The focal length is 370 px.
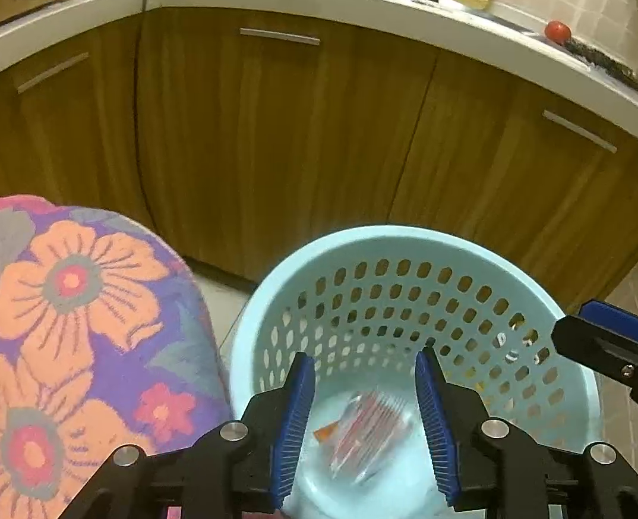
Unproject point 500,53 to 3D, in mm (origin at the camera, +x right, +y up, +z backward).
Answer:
(243, 293, -407)

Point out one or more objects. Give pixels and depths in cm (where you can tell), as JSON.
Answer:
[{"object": "flowered cloth", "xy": [70, 305], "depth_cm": 15.8}, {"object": "clear plastic wrapper", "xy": [367, 440]}]

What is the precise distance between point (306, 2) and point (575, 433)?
2.019 feet

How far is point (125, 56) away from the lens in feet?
1.70

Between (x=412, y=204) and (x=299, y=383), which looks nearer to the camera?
(x=299, y=383)

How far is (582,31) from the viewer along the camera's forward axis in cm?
63.4

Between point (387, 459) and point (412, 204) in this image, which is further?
point (412, 204)

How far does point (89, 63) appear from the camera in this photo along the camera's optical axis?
0.45 metres

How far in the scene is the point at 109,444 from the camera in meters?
0.12

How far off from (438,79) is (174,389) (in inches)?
20.65

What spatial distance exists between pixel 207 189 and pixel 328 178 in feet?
1.00

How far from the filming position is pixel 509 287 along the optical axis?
0.29 metres

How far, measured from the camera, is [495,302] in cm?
30.7

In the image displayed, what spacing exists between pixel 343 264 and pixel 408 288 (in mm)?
78

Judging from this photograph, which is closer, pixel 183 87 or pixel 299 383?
pixel 299 383

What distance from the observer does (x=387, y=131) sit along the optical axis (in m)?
0.57

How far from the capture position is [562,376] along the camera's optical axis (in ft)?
0.79

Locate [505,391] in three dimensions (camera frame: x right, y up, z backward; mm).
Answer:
(181, -130, -308)
